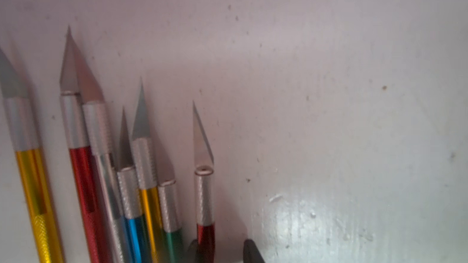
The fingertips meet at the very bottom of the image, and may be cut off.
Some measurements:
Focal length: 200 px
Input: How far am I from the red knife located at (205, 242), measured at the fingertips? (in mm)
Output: 11 millimetres
